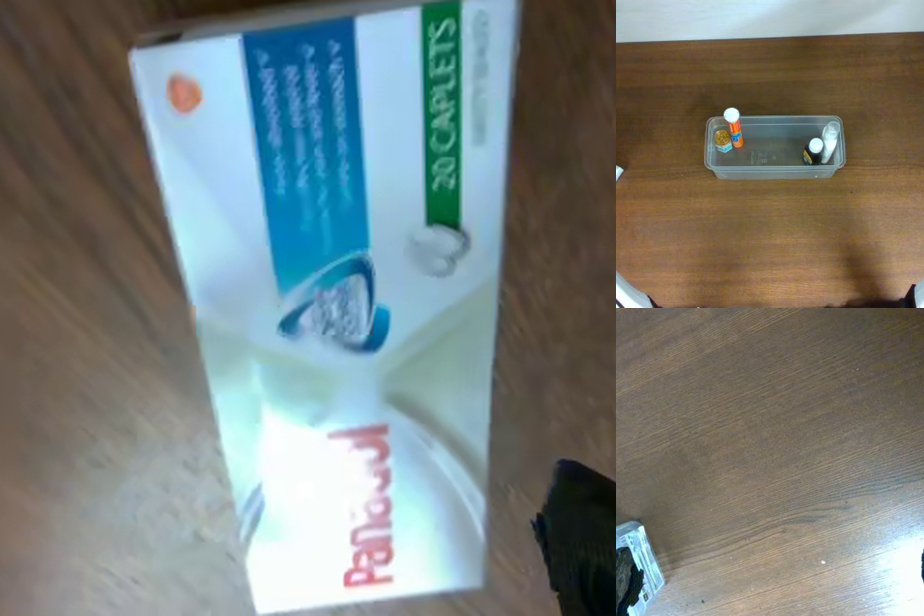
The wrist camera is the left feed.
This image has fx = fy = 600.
Measured at the fingertips, my distance to the white Panadol box at (331,302) is 3.3 cm.
